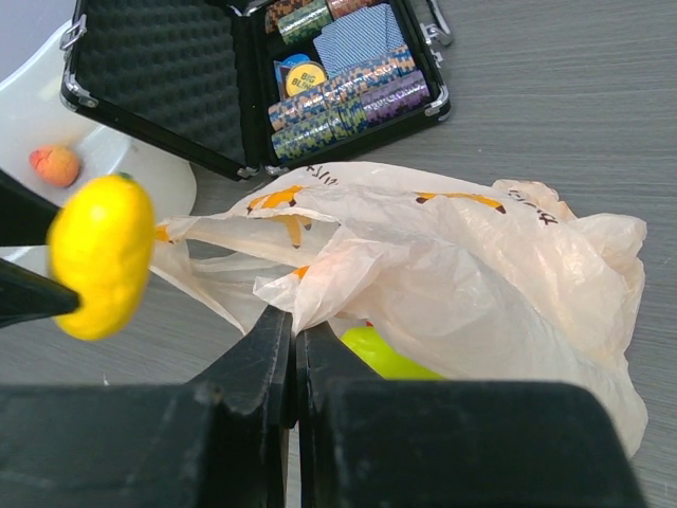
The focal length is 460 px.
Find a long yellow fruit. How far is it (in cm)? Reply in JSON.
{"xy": [102, 238], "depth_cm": 23.2}
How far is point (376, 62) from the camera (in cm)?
49.2
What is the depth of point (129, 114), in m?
0.41
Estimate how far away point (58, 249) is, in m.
0.24
